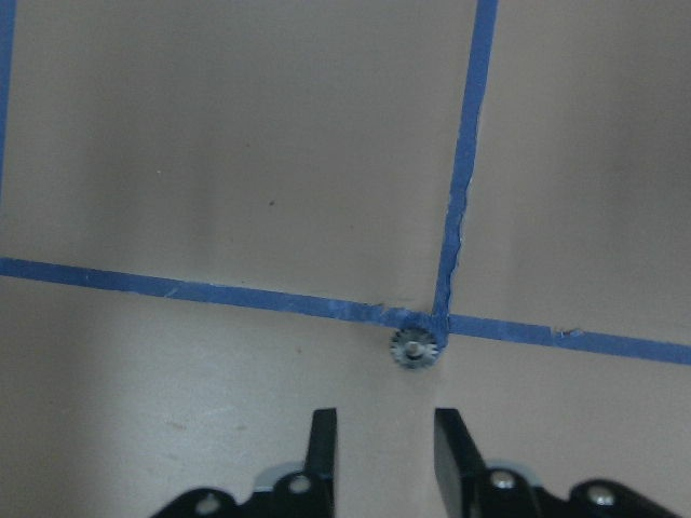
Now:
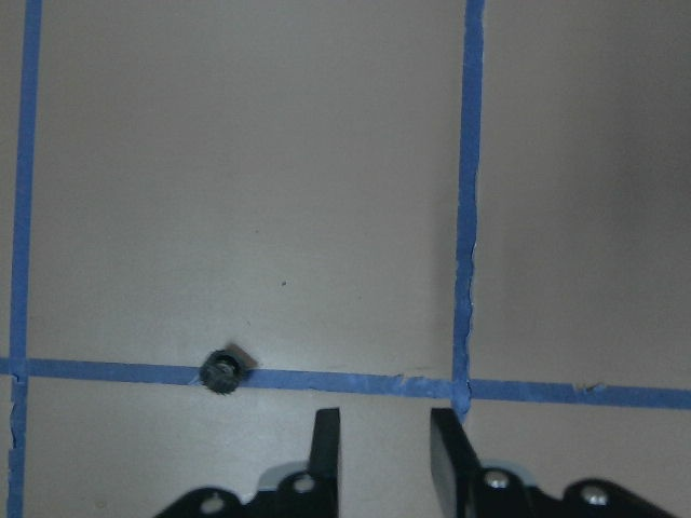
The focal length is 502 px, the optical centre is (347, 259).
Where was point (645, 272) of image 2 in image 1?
[635, 223]
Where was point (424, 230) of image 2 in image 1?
[421, 160]
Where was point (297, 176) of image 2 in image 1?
[294, 91]
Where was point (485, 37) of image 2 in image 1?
out of view
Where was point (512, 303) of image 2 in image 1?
[500, 243]
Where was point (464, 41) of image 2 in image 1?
out of view
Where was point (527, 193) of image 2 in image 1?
[529, 132]
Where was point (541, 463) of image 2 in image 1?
[510, 401]
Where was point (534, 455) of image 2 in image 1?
[505, 393]
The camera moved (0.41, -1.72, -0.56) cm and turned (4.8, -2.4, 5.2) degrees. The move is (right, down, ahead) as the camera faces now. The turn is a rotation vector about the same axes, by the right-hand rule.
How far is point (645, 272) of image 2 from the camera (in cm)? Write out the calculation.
Match in image 1: (635, 223)
Lens distortion: small
With the camera's turn undone = (635, 223) rotated by (-4.8, 2.4, -5.2) degrees = (660, 237)
Shift in y = 237 - 272 = -35 px
Pixels from centre = 237 - 259 = -22 px
Depth = (focal length * move down - pixels from centre * move ahead) / shift = (502 * (-1.72) - (-22) * (-0.56)) / (-35) = (-863.44 - 12.32) / (-35) = -875.76 / (-35) = 25.0 cm
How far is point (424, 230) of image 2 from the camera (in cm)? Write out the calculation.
Match in image 1: (421, 160)
Lens distortion: small
With the camera's turn undone = (421, 160) rotated by (-4.8, 2.4, -5.2) degrees = (434, 195)
Shift in y = 195 - 230 = -35 px
Pixels from centre = 195 - 259 = -64 px
Depth = (focal length * move down - pixels from centre * move ahead) / shift = (502 * (-1.72) - (-64) * (-0.56)) / (-35) = (-863.44 - 35.84) / (-35) = -899.28 / (-35) = 25.7 cm
